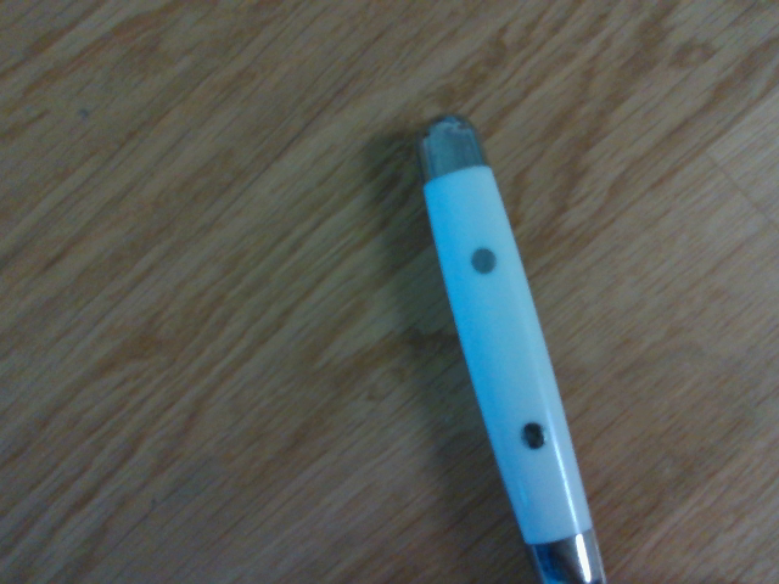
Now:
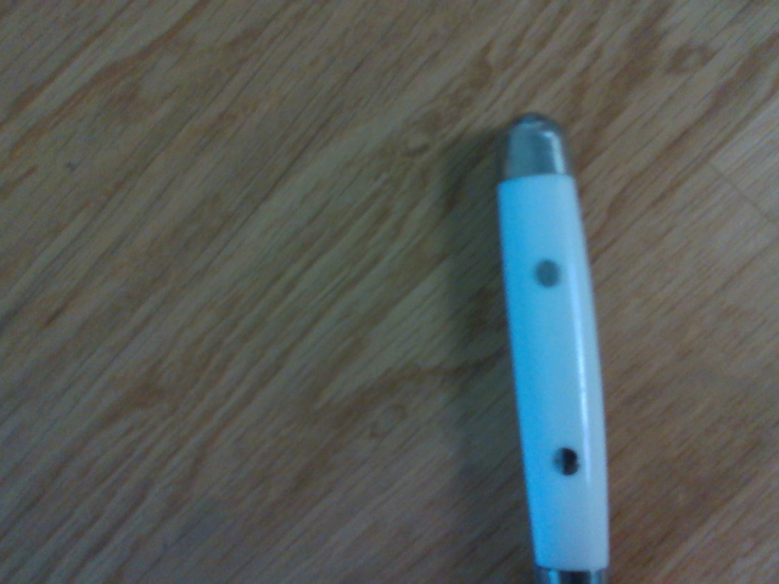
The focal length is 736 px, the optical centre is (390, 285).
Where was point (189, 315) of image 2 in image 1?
[193, 268]
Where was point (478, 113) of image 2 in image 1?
[491, 91]
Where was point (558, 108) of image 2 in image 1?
[567, 91]
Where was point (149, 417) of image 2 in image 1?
[145, 367]
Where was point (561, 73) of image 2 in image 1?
[572, 59]
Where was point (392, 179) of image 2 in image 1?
[404, 148]
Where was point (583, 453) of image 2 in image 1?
moved
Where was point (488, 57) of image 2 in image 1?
[504, 38]
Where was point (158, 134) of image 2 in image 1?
[173, 88]
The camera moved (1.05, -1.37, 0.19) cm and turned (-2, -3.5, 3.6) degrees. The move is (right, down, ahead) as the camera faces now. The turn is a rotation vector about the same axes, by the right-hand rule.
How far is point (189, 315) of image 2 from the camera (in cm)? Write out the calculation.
Same point in image 1: (193, 268)
Lens distortion: small
Without the rotation = (193, 268) rotated by (2, 3.5, -3.6) degrees = (239, 254)
Disparity in y = 254 - 315 = -61 px
Pixels from centre = 254 - 285 = -31 px
Depth = (focal length * move down - pixels from centre * move ahead) / disparity = (736 * (-1.37) - (-31) * 0.19) / (-61) = (-1008.32 - (-5.89)) / (-61) = -1002.43 / (-61) = 16.4 cm
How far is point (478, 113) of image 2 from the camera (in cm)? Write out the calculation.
Same point in image 1: (491, 91)
Lens distortion: small
Without the rotation = (491, 91) rotated by (2, 3.5, -3.6) degrees = (525, 54)
Disparity in y = 54 - 113 = -59 px
Pixels from centre = 54 - 285 = -231 px
Depth = (focal length * move down - pixels from centre * move ahead) / disparity = (736 * (-1.37) - (-231) * 0.19) / (-59) = (-1008.32 - (-43.89)) / (-59) = -964.43 / (-59) = 16.3 cm
